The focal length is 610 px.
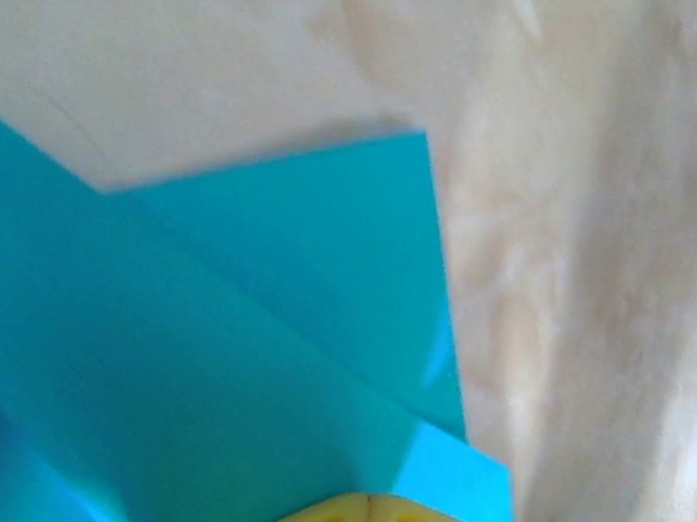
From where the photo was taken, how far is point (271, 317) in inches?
3.21

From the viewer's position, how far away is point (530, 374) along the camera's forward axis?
0.13 m

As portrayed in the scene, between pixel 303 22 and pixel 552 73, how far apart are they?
7.0 cm

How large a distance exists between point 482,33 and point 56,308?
0.09 m

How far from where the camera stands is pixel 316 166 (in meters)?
0.09

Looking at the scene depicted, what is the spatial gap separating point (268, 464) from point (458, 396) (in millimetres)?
44

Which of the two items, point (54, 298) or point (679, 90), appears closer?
point (54, 298)

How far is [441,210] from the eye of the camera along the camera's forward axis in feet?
0.36

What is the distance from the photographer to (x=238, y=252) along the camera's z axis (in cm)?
7.8

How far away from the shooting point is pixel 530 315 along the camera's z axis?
0.431 feet

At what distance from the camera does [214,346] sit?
7.6cm

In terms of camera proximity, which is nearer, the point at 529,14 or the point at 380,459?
the point at 380,459

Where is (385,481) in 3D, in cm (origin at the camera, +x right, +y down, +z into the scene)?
(0.6, 3.5, 9.5)

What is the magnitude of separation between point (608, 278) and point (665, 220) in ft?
0.14

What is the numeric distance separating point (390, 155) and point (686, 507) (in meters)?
0.20

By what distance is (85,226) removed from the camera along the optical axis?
0.07m

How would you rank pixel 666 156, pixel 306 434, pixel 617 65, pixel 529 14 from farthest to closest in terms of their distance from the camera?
pixel 666 156 → pixel 617 65 → pixel 529 14 → pixel 306 434

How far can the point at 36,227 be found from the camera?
0.06 metres

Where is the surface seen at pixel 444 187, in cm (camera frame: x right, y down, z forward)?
(1.7, -1.3, 10.9)

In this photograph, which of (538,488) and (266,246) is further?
(538,488)

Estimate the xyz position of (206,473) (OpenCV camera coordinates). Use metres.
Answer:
(-0.018, 0.027, 0.074)

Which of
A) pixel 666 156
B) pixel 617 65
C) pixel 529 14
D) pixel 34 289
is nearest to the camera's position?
pixel 34 289
